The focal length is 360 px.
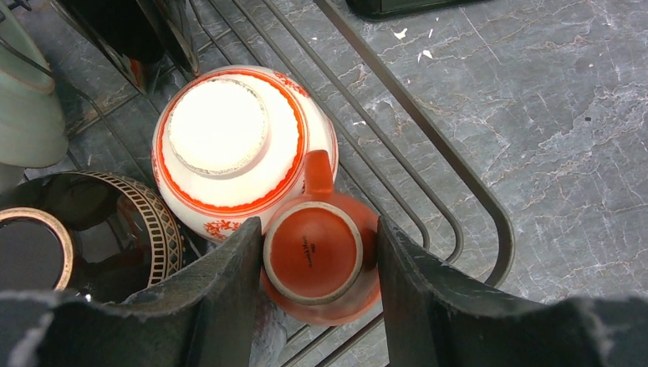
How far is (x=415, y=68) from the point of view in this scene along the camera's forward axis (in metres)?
0.265

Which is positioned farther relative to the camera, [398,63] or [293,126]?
[398,63]

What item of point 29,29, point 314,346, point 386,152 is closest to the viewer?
point 314,346

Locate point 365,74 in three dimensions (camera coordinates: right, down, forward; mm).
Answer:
(31, -80, 265)

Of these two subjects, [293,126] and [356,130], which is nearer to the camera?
[293,126]

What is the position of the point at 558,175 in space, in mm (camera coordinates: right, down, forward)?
(165, -5, 250)

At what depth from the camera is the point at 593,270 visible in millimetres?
238

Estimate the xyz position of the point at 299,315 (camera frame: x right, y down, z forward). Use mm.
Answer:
(-9, 48, 131)

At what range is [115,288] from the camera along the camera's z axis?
18.0cm

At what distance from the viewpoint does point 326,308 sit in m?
0.128

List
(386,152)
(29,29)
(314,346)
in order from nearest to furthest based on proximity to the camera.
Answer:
1. (314,346)
2. (386,152)
3. (29,29)

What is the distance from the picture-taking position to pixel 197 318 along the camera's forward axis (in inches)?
2.46

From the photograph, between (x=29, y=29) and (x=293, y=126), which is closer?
(x=293, y=126)

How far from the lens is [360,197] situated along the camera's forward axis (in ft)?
0.819

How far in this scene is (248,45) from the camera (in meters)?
0.267

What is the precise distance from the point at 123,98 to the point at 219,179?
0.479 ft

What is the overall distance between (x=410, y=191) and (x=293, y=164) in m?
0.101

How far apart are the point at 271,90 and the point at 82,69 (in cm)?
17.4

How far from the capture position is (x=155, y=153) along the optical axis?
0.646 feet

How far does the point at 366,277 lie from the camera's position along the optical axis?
0.130 m

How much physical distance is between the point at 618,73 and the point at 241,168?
284 millimetres

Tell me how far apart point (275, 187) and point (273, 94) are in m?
0.050

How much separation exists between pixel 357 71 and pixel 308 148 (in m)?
0.104
